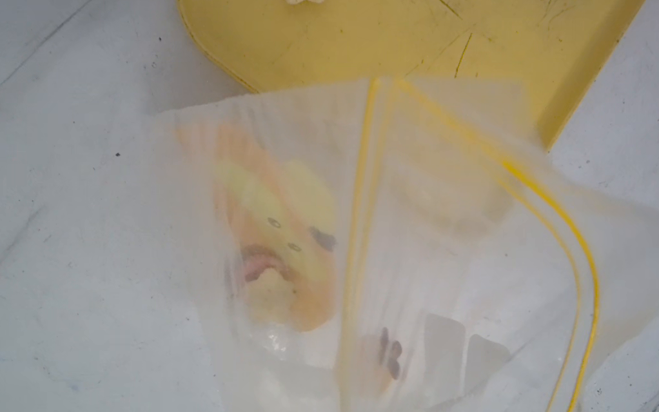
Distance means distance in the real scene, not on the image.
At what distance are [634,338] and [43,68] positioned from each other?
40.9cm

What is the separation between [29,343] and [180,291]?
0.082 meters

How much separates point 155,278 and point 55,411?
3.54 inches

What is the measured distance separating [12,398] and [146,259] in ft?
0.333

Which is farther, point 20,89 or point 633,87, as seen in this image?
point 633,87

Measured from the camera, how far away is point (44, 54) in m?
0.215

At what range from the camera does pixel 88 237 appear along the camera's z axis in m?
0.229

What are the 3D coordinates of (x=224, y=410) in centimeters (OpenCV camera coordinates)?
(-6.4, 11.7, 25.6)

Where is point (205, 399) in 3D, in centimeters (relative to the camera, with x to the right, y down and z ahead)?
(-7.4, 10.9, 25.3)

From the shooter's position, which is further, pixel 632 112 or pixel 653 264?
pixel 653 264

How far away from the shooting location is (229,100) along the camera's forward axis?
23.4cm

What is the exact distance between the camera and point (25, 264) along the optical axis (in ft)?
0.735

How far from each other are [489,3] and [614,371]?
0.264 m

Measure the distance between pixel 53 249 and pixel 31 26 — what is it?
0.101 metres

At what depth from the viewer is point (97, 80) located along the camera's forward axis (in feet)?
0.725

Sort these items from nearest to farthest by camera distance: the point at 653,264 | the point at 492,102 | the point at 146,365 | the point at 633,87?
the point at 146,365, the point at 492,102, the point at 633,87, the point at 653,264

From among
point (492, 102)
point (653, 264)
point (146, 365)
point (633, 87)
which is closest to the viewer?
point (146, 365)

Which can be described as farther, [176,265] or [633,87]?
[633,87]

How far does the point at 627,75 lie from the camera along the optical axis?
0.285 metres

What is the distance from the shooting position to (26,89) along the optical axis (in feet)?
0.706

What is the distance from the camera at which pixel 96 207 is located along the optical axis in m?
0.228

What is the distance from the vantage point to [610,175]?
0.292 m

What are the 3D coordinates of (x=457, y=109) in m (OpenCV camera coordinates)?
(0.077, -0.053, 0.262)
